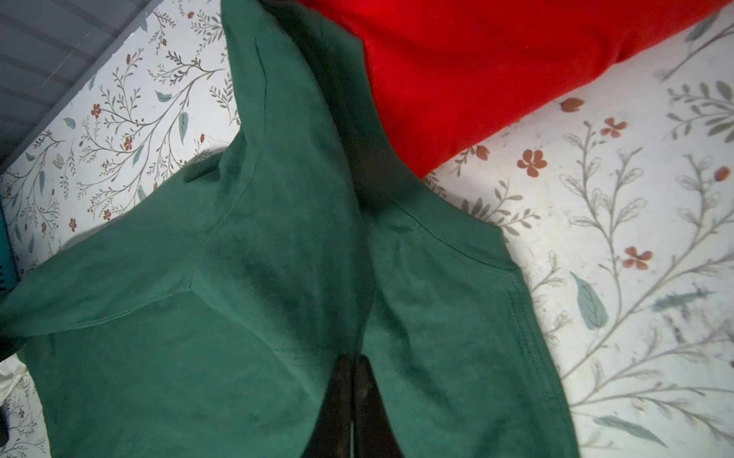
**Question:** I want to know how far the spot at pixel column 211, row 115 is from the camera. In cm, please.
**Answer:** 26.4 centimetres

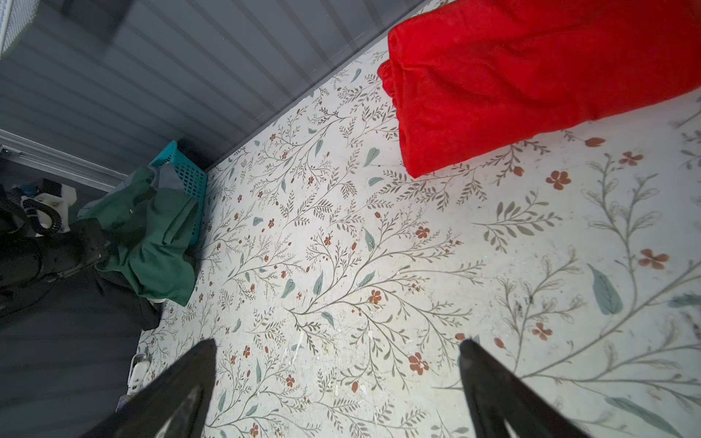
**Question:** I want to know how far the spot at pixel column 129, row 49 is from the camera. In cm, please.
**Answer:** 44.5 centimetres

